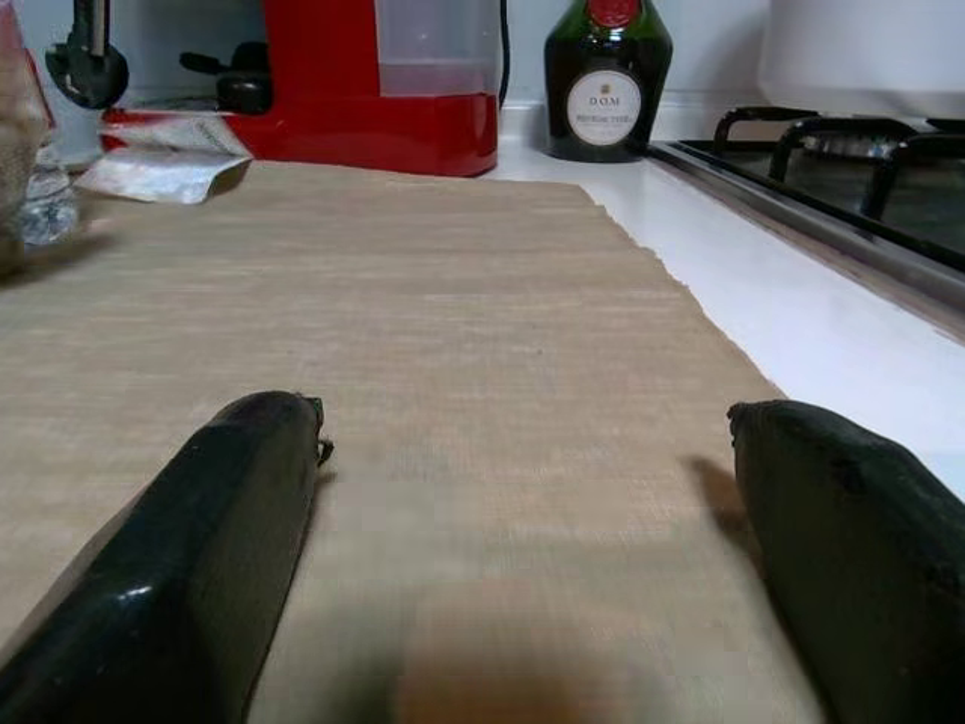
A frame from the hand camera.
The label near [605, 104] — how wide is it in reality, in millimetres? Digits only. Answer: 56
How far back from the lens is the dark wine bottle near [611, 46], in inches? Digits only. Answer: 17.5
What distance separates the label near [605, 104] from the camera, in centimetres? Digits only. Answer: 45.9
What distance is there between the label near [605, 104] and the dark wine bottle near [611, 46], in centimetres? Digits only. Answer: 4.0
